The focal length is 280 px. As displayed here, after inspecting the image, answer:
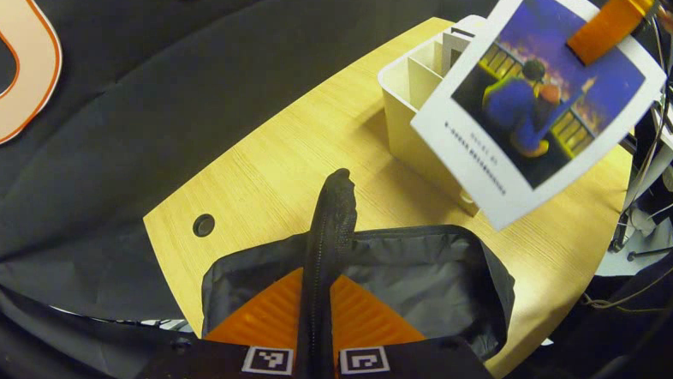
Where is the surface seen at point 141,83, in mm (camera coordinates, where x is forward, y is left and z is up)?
(319, 305, 184)

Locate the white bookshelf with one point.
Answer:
(410, 99)

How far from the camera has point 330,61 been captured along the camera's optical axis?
59.1 cm

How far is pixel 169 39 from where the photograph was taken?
0.960 ft

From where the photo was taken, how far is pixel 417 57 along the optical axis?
0.40 meters

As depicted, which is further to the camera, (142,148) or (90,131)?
(142,148)

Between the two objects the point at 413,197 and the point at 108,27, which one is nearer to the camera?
the point at 108,27

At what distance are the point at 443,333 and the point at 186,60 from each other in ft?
1.95

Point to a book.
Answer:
(538,95)

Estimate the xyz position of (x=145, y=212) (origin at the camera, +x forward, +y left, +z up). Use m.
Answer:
(0.541, 0.456, -0.074)

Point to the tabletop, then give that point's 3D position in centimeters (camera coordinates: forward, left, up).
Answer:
(290, 142), at (58.3, 10.0, 11.6)

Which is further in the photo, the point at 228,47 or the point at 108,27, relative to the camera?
the point at 228,47

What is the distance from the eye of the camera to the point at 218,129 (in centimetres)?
52.3

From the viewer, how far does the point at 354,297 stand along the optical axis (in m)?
0.11

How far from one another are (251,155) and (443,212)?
0.42 m

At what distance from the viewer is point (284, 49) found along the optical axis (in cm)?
46.8

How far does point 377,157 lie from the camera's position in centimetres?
53.0

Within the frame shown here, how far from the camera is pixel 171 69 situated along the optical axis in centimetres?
33.9

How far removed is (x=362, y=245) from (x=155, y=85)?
43.0 centimetres

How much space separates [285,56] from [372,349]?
56.0 centimetres

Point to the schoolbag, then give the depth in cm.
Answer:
[427, 279], 34.3 cm
